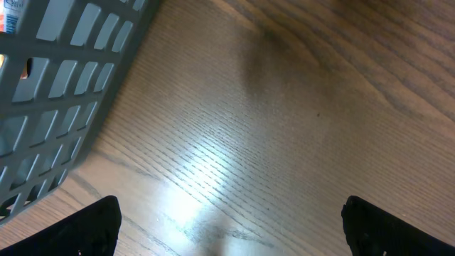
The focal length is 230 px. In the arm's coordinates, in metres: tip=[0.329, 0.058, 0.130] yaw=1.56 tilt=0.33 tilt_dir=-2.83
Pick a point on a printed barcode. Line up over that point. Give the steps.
Printed barcode: at (13, 20)
Going straight down, the gripper lands at: (243, 142)
Gap right in the picture: about -0.095 m
Gap up in the picture: about 0.078 m
Picture right, in the arm's axes = (cos(yaw), sin(yaw)) = (cos(1.56), sin(1.56)) = (0.011, 1.000)
Picture up, in the arm's axes = (-sin(yaw), cos(yaw)) = (-1.000, 0.011)
Move = gap right * picture right + gap up * picture up = -0.095 * (0.011, 1.000) + 0.078 * (-1.000, 0.011) = (-0.079, -0.094) m
Target = tip + move = (0.329, 0.058) + (-0.079, -0.094) = (0.250, -0.036) m
Distance to move = sqrt((-0.079)^2 + (-0.094)^2) = 0.123 m
Lined up to begin with (within 0.02 m)? 0.123 >= 0.02, so no
